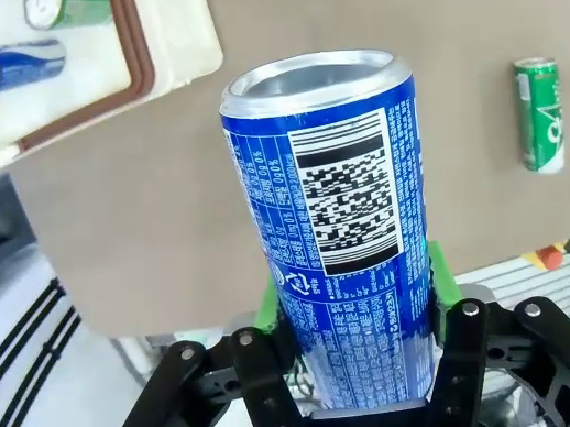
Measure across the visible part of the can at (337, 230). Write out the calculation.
Actual size: about 4.7 cm
Edge pixels: (260, 238), (424, 222)
Size in pixels = sqrt((424 - 260)^2 + (238 - 222)^2) = 165 px
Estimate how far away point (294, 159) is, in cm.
9.4
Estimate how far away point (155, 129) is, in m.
0.458
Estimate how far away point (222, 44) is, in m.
0.429
